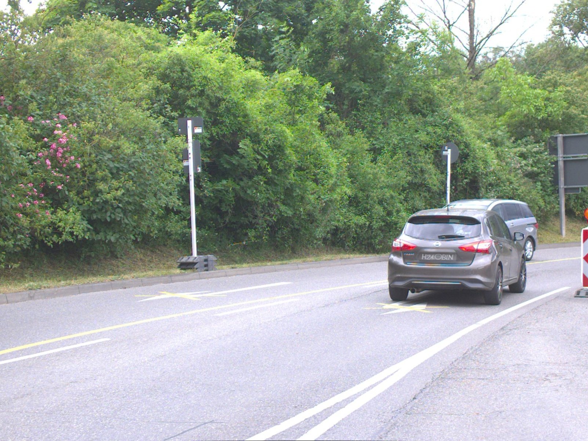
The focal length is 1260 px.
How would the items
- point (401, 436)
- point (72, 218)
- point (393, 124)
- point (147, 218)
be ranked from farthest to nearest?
1. point (393, 124)
2. point (147, 218)
3. point (72, 218)
4. point (401, 436)

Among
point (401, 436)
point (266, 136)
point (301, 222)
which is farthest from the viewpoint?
point (301, 222)

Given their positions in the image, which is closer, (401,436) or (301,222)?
(401,436)

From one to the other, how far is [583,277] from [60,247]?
37.8 ft

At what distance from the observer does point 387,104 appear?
3655cm

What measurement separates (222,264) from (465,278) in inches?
283

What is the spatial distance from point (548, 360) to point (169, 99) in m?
15.4

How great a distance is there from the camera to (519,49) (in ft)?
154

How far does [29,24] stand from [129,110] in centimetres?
338

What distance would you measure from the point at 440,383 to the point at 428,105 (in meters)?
28.1

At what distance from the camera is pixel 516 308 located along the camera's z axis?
19738 millimetres

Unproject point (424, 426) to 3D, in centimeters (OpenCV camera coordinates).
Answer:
(94, 148, 913)

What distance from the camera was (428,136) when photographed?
117 feet

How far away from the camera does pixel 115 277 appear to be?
79.8 feet

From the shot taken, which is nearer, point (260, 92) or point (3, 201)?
point (3, 201)

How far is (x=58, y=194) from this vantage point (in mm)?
24645

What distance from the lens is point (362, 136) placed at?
36.8 metres

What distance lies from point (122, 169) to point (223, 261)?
302 centimetres

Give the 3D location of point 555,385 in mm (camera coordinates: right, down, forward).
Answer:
(2369, 1484, 11401)

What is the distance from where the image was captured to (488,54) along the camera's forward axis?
4918 centimetres

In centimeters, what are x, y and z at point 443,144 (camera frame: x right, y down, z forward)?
(450, -226, 3800)

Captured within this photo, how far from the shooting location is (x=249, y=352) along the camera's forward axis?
1375 centimetres
